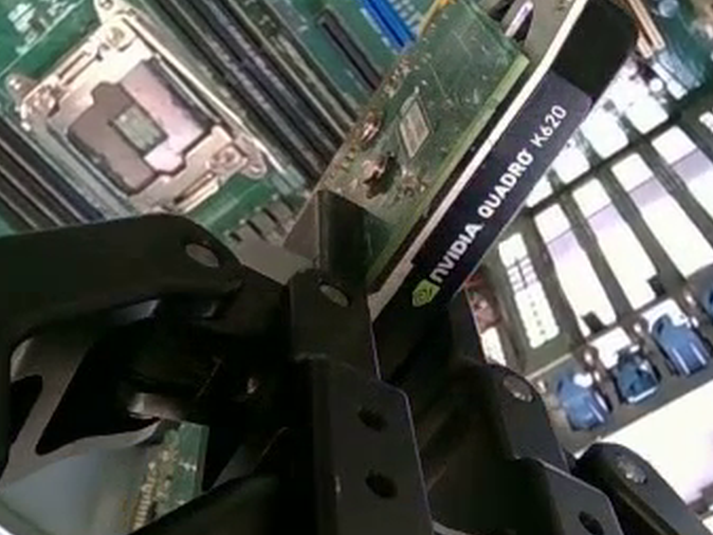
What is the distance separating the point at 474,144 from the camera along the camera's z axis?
0.12 metres

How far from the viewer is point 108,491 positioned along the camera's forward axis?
360 mm

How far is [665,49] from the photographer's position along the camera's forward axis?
35.7 cm

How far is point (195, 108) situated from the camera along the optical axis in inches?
14.43

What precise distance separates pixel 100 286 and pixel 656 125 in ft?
1.09

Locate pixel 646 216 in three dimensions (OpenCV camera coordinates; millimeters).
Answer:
(117, -20, 338)

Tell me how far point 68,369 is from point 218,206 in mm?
298

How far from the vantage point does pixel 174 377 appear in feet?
0.36

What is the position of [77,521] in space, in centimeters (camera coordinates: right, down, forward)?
(-11.2, 10.2, 33.0)

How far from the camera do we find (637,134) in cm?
37.7

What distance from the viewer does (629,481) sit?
10.7cm

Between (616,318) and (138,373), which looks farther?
(616,318)

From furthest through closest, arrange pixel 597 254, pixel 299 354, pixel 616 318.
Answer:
1. pixel 597 254
2. pixel 616 318
3. pixel 299 354

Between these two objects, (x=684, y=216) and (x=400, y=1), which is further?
(x=400, y=1)

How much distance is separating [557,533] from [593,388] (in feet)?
0.74

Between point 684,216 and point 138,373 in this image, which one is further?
point 684,216

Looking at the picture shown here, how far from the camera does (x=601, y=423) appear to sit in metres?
0.29

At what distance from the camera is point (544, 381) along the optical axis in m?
0.31

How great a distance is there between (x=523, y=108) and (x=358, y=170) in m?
0.04

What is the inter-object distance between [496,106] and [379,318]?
3.6 cm

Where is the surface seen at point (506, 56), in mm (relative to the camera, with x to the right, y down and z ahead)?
(22, -31, 123)

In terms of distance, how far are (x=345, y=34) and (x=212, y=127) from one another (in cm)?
7.2

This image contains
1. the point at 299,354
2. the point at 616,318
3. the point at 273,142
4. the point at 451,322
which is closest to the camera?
the point at 299,354
